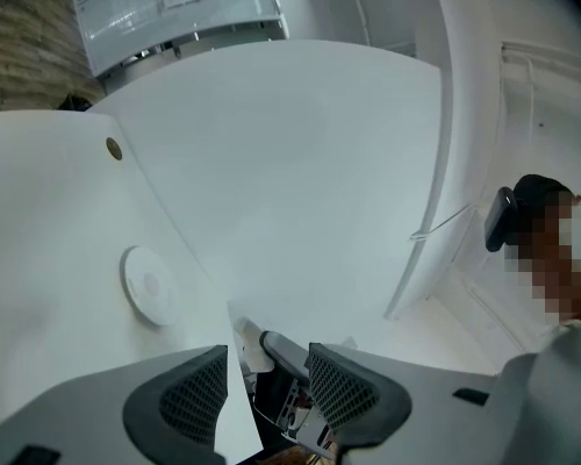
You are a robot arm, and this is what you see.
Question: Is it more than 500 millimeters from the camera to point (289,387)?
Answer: no

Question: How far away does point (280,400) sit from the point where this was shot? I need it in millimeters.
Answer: 176 millimeters

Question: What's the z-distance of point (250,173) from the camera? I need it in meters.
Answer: 0.538 meters

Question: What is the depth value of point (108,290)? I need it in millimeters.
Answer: 157 millimeters

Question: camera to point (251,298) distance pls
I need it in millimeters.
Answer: 799 millimeters

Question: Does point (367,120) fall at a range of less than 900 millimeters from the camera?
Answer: yes

